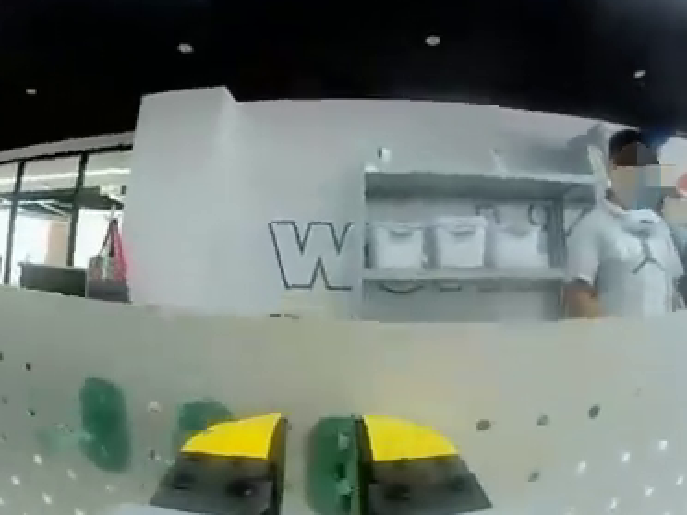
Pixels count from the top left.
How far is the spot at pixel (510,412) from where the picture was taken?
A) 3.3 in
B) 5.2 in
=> B
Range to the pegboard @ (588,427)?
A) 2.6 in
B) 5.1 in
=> B
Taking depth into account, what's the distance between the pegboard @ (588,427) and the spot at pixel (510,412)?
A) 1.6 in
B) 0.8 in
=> A
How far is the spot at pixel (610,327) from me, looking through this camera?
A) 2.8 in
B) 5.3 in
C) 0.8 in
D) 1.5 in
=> B
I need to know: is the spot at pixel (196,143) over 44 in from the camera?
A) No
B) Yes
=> B
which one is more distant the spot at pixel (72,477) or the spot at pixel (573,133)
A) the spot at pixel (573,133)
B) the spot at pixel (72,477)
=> A
